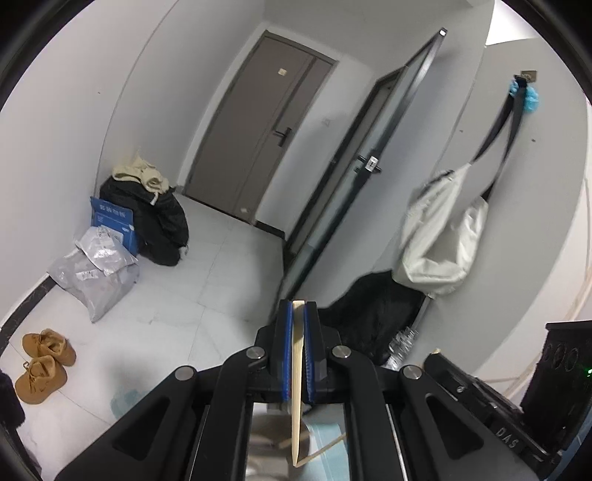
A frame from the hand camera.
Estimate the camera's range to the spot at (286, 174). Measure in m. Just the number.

2.239

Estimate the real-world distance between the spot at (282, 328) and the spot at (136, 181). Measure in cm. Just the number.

121.2

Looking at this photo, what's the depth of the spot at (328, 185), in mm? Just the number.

1923

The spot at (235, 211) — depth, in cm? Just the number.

238.7

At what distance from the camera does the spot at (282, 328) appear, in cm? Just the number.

9.4

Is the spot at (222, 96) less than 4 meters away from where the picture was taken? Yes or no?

yes

